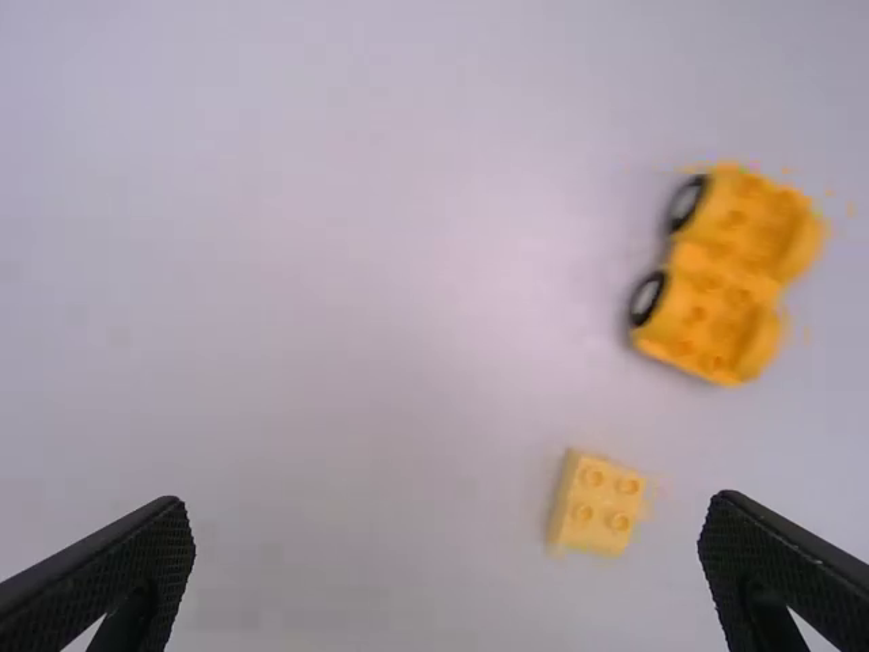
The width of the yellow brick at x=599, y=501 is 36 mm.
